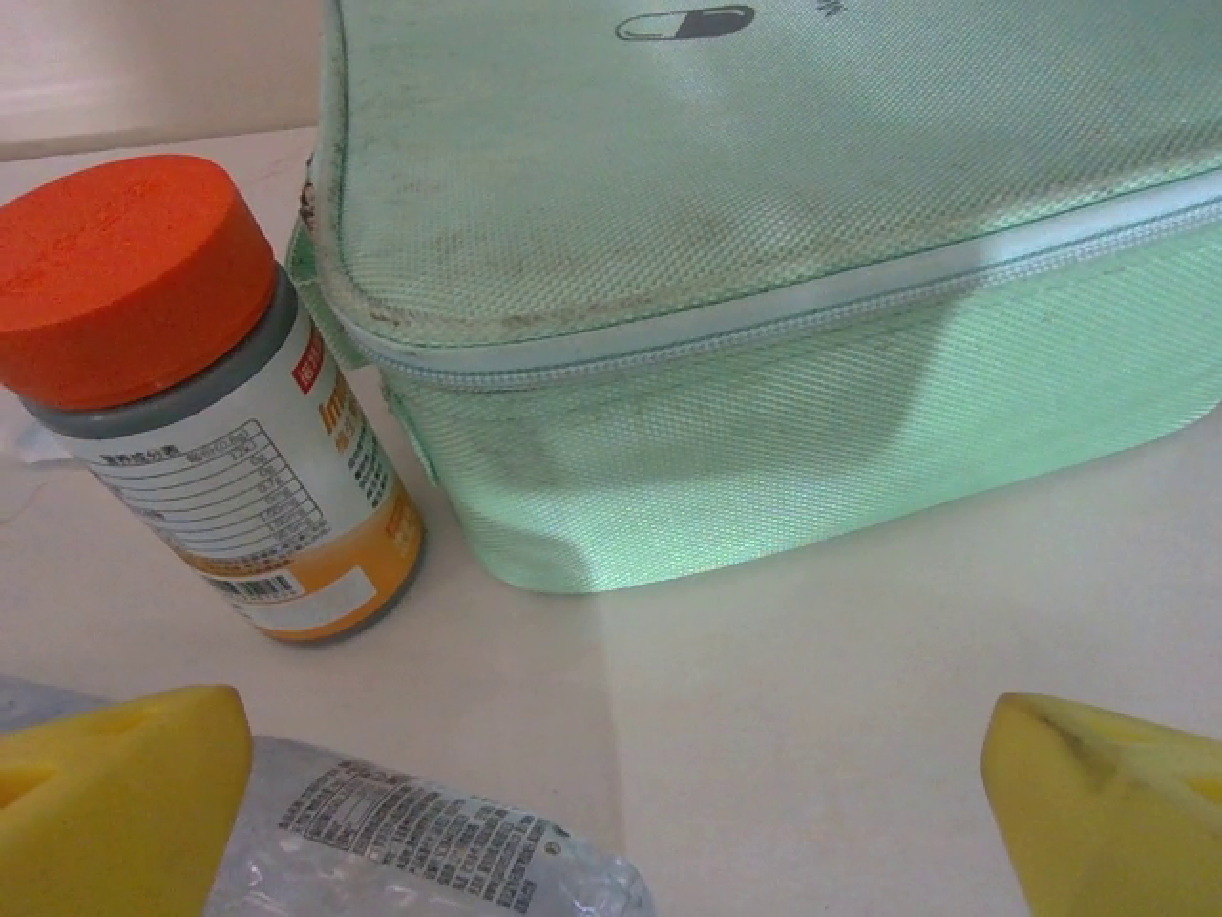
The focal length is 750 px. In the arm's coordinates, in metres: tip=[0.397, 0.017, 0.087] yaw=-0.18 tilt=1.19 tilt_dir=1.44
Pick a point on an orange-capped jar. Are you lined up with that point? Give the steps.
Orange-capped jar: at (163, 348)
Going straight down, the gripper lands at: (661, 869)
Offset right in the picture: about -0.072 m
Offset up in the picture: about 0.056 m
Picture right, in the arm's axes = (cos(yaw), sin(yaw)) = (cos(-0.18), sin(-0.18)) = (0.984, -0.179)
Picture up, in the arm's axes = (-sin(yaw), cos(yaw)) = (0.179, 0.984)
Move = offset right * picture right + offset up * picture up = -0.072 * (0.984, -0.179) + 0.056 * (0.179, 0.984) = (-0.061, 0.068) m
Target = tip + move = (0.397, 0.017) + (-0.061, 0.068) = (0.336, 0.085) m
Distance to move = sqrt((-0.061)^2 + 0.068^2) = 0.091 m
Lined up (within 0.02 m)? 0.091 >= 0.02, so no
